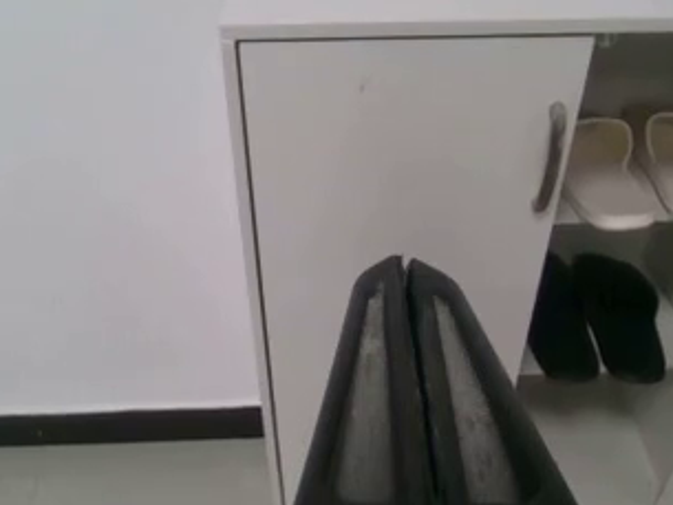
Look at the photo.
Query: what depth is pixel x=455, y=241 at
Measure in millimetres. Number only.
Result: 553
Query: Which one is closer up, pixel x=570, y=437 or pixel x=404, y=43?
Result: pixel x=404, y=43
Query: quick check: pixel x=62, y=501 or pixel x=336, y=20 closer to cam?
Result: pixel x=336, y=20
